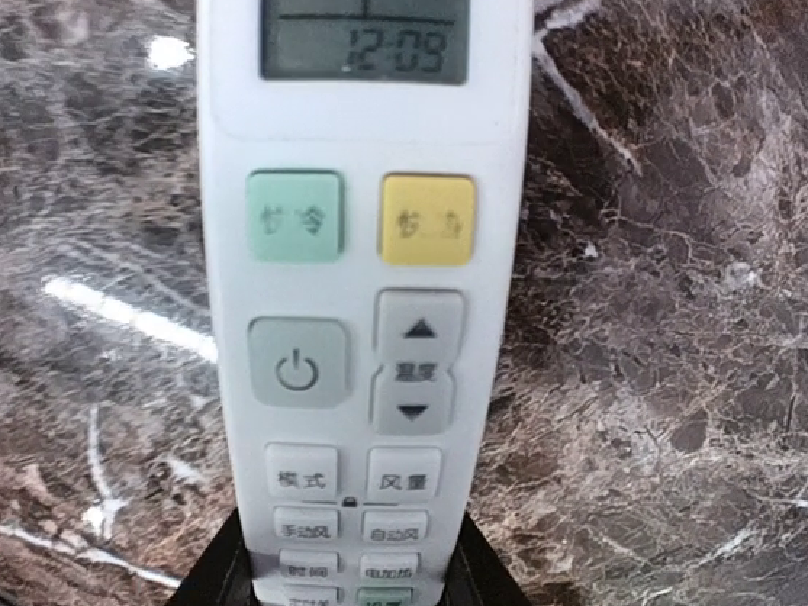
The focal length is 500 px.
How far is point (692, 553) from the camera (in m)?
0.149
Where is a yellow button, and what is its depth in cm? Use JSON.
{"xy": [427, 222], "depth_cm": 5.3}
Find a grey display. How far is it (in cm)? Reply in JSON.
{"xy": [363, 5], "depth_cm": 4.6}
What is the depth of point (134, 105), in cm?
12.8
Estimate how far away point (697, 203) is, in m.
0.118
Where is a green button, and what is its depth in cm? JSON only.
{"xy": [295, 208], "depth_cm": 5.3}
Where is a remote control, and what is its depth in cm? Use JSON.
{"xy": [366, 58], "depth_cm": 4.7}
